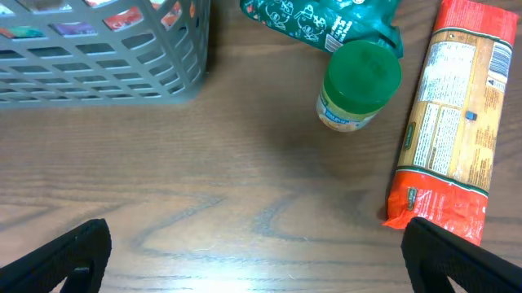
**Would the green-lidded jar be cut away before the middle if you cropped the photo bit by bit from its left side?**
no

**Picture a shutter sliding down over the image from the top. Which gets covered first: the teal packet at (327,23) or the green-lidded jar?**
the teal packet

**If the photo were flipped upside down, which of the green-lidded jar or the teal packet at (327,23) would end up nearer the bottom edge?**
the teal packet

